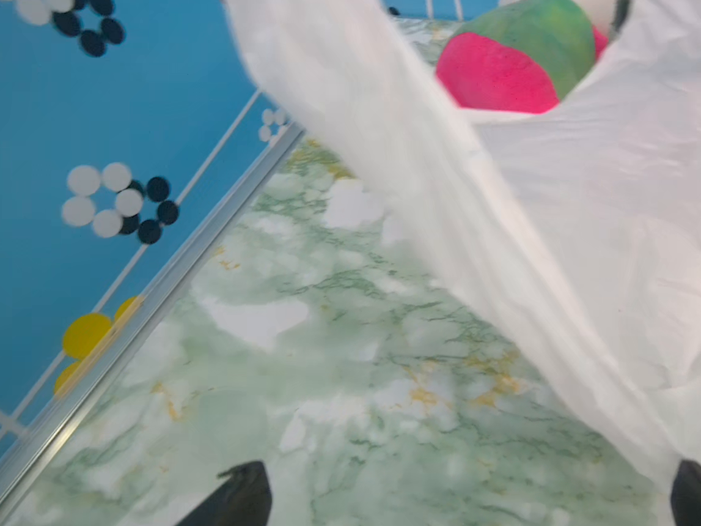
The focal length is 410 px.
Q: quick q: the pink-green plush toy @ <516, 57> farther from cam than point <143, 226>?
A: no
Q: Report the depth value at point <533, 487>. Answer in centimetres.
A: 15.6 cm from the camera.
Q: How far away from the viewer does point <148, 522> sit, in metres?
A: Point <148, 522> sits about 0.204 m away.
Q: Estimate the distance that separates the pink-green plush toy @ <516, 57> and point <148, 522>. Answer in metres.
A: They're about 0.268 m apart.
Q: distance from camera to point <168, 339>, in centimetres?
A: It's 26.1 cm away.
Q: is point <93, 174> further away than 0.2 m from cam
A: yes
